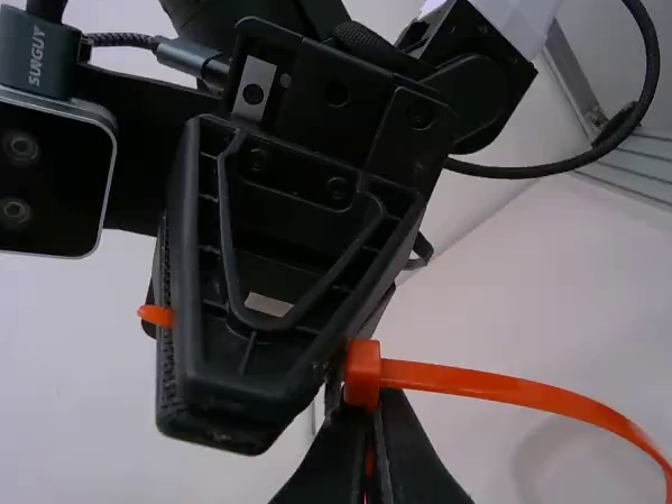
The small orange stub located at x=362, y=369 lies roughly 2 centimetres from the fingertips.
